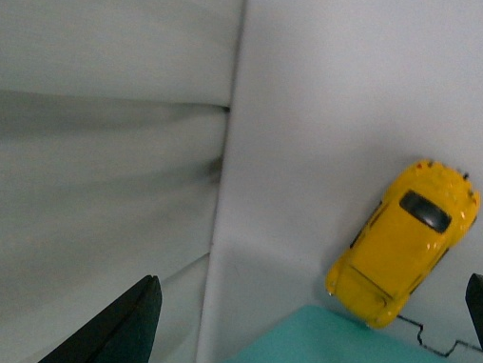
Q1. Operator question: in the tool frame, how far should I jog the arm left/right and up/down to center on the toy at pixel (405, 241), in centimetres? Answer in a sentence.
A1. Shift 5.8 cm right and 4.5 cm down.

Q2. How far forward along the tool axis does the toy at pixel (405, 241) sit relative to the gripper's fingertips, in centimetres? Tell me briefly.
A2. Approximately 7.7 cm.

